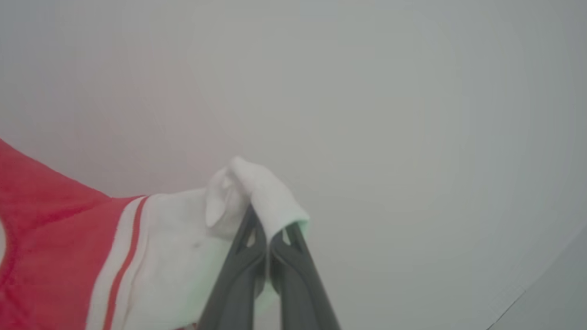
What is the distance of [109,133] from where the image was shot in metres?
0.293

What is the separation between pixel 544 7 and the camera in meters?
0.309

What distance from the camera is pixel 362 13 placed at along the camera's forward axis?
0.308 m

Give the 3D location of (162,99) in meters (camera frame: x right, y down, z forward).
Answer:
(-0.134, -0.066, 0.283)

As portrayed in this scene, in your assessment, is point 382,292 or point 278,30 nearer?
point 278,30

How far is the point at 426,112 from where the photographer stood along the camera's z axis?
29.4cm

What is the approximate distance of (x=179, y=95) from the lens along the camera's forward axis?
0.282m

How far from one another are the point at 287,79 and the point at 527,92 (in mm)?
257

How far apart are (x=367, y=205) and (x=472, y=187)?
0.335 ft

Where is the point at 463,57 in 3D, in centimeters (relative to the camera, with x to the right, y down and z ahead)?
(17.7, -11.2, 31.7)

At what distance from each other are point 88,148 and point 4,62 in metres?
0.130

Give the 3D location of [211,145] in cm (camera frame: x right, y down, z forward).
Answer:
(-8.6, -2.0, 29.7)

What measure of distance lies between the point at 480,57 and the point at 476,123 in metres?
0.073

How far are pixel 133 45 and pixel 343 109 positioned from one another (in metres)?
0.216

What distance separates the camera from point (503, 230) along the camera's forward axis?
325 millimetres

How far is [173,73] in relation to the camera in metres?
0.276

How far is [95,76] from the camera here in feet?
0.906

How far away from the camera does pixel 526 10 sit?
30.9 centimetres

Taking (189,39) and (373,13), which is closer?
(189,39)

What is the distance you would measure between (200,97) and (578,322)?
1.774ft
